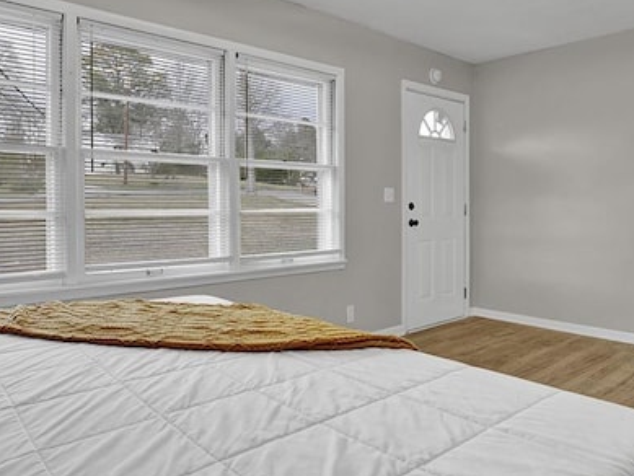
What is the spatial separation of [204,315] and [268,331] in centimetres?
35

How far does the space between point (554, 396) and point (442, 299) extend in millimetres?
3750

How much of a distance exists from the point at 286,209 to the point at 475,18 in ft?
6.62

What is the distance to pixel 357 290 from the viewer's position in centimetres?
397

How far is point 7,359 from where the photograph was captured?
131 centimetres

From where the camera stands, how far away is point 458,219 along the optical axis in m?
5.01

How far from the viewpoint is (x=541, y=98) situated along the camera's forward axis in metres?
4.68

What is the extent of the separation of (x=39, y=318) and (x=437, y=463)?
144 cm

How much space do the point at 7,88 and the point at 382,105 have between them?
274 cm

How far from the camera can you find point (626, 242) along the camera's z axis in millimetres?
4280

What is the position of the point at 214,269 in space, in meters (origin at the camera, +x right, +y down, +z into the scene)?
(-0.66, 0.20, 3.14)

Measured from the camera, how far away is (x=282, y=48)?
3.39m

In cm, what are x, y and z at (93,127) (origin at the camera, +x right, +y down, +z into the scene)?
(-119, -59, 257)

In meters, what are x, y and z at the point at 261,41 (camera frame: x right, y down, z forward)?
(-0.37, -1.30, 3.27)

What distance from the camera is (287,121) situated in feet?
11.4

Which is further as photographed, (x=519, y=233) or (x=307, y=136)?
(x=519, y=233)

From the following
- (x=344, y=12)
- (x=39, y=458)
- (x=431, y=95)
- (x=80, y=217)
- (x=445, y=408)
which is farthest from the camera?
(x=431, y=95)

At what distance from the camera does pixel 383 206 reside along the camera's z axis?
4162mm

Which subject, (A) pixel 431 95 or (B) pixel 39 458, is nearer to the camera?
(B) pixel 39 458

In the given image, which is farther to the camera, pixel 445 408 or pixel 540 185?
pixel 540 185

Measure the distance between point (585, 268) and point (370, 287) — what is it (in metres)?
1.87

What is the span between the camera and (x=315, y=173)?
3.73 meters

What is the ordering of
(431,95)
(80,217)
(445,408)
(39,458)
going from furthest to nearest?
1. (431,95)
2. (80,217)
3. (445,408)
4. (39,458)
